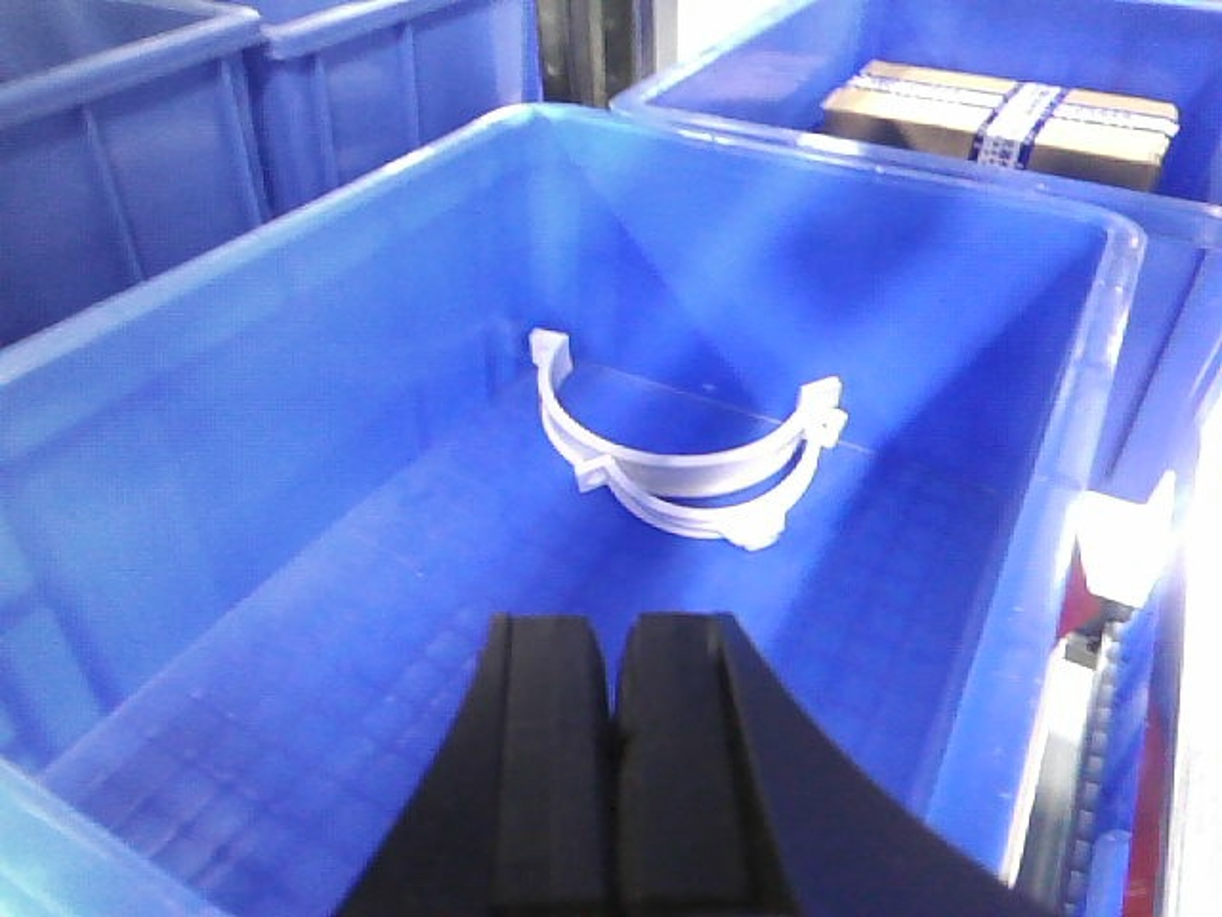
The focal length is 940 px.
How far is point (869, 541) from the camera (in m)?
0.48
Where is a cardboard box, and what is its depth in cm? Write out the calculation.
Pixel: (1089, 134)
Edges: (835, 91), (1168, 148)
Size in the image = √((1168 − 835)² + (148 − 91)²) = 338 px
Real size ≈ 25.4 cm
Distance = focal length × real size ÷ size in the image = 940 × 25.4 ÷ 338 = 70.6 cm
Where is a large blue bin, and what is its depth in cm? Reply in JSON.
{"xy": [367, 81], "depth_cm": 69.8}
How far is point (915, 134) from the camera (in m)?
0.74
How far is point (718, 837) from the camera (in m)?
0.08
